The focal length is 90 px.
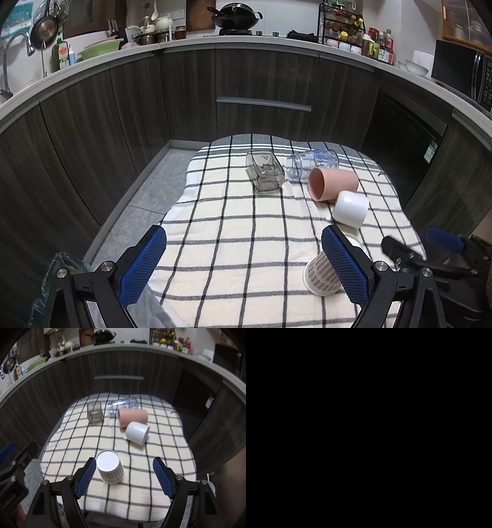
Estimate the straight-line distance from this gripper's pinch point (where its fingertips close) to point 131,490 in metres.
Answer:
0.15

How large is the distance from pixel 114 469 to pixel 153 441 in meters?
0.20

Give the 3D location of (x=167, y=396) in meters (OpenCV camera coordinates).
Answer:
(0.538, -0.458, 1.016)

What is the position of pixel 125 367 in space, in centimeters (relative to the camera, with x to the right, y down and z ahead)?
(1.2, -71.5, 82.7)

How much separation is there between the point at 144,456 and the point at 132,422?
0.391 ft

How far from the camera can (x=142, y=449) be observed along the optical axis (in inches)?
12.13

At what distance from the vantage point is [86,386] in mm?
1058

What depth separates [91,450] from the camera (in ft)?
1.00

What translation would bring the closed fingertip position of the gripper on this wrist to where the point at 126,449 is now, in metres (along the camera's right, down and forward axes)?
(0.007, 0.015, 0.179)

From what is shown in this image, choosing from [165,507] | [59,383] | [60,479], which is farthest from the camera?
[59,383]

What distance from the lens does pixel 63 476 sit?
239 mm

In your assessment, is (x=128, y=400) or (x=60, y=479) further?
(x=128, y=400)

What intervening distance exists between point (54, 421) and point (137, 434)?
1065 mm

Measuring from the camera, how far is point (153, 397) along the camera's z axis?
0.52 meters

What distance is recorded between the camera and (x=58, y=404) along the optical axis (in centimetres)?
91.3

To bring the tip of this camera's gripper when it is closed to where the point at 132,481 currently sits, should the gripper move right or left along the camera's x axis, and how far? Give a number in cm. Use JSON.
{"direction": "right", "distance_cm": 2.3}

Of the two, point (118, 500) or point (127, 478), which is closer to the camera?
point (118, 500)

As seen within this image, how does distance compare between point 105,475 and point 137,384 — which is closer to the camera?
point 105,475

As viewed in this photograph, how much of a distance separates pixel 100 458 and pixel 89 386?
3.805 ft

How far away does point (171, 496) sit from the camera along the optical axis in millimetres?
58

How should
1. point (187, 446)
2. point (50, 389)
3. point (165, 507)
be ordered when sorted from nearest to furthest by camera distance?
point (165, 507), point (187, 446), point (50, 389)

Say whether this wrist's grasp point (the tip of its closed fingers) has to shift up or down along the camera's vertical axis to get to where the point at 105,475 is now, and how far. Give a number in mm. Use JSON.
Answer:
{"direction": "down", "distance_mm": 52}

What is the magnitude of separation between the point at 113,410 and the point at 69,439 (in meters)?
0.21

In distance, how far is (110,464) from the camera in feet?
0.61

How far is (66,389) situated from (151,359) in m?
1.09

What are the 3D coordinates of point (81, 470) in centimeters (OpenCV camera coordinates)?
(-4.3, 3.7, 8.4)

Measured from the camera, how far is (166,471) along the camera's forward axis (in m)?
0.08
